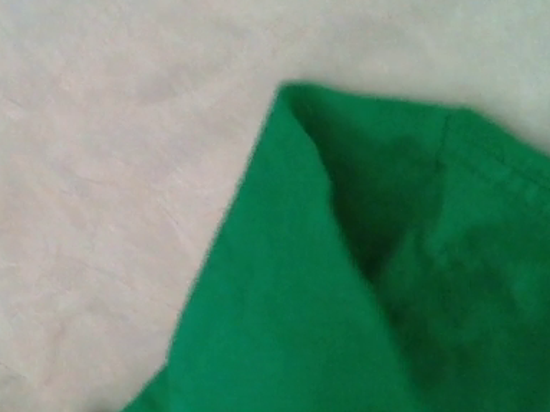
What's the distance to the shirt at (432, 292) from the camera position (inches)? about 6.5 in
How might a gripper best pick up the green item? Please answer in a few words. Pinch a raised fold gently.
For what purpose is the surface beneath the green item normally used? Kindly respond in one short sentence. It normally serves as a surface on which items are placed.
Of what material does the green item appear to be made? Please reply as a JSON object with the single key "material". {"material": "fabric"}
